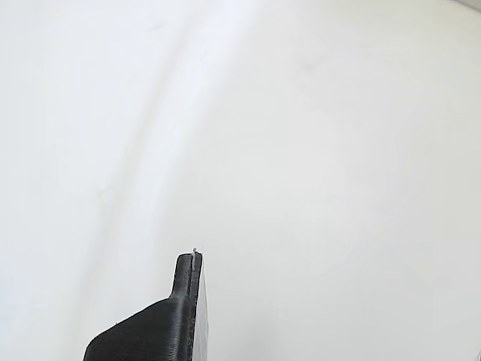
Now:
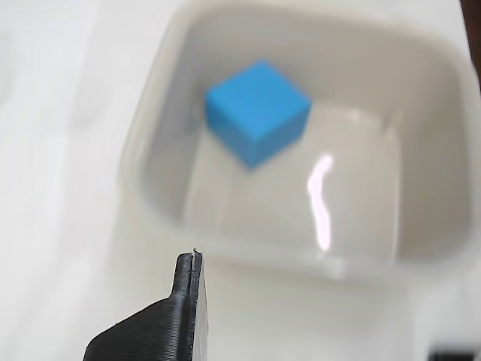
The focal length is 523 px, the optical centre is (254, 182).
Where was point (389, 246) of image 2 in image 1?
out of view
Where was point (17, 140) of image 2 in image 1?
out of view
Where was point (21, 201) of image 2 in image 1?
out of view
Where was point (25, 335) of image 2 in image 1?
out of view
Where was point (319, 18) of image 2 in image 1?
out of view
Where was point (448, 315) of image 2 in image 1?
out of view
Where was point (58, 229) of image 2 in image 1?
out of view
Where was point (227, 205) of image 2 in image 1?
out of view
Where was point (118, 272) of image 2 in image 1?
out of view
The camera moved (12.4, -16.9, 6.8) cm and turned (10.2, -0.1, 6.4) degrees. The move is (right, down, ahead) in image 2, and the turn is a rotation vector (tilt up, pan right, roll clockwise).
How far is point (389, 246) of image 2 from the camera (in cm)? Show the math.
Match in image 1: out of view, so can't triangulate
Depth by eye ≈ 33.8 cm
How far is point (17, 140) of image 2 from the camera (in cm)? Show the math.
Match in image 1: out of view, so can't triangulate
Depth by eye ≈ 35.2 cm
